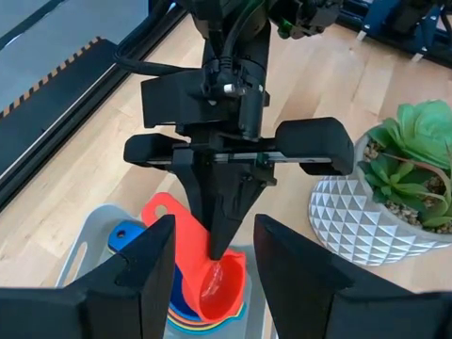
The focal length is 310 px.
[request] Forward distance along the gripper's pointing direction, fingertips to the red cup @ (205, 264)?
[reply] Around 10.4 cm forward.
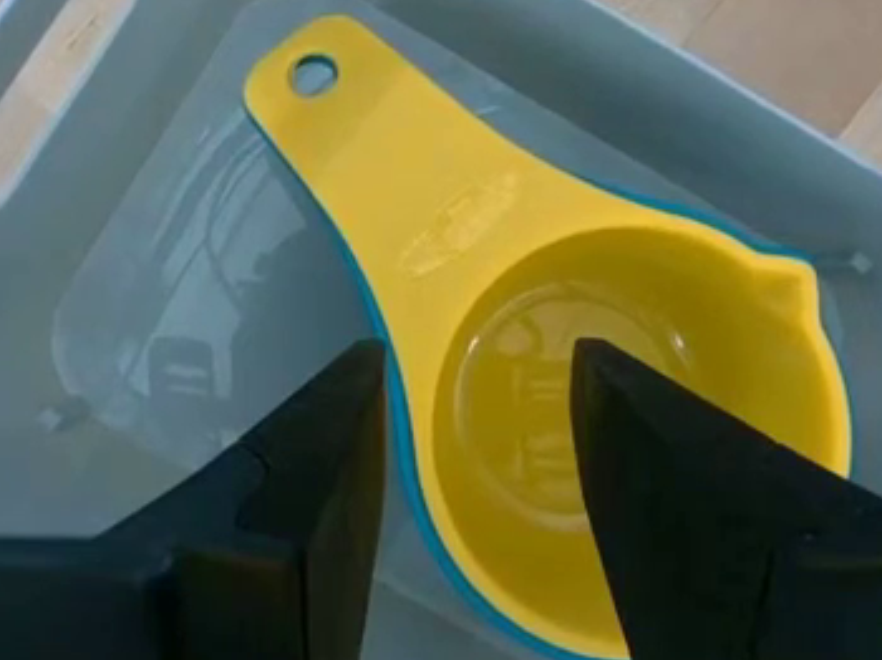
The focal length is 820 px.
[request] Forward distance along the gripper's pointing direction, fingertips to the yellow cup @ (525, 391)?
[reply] Around 6.0 cm forward.
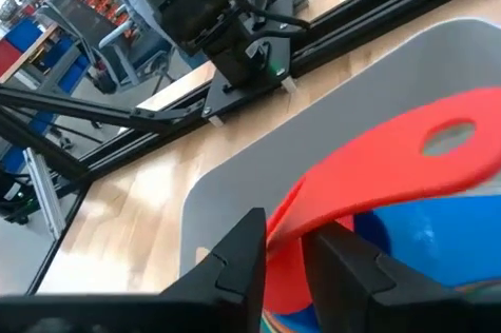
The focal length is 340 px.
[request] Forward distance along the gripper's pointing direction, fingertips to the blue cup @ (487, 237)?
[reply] Around 0.8 cm forward.
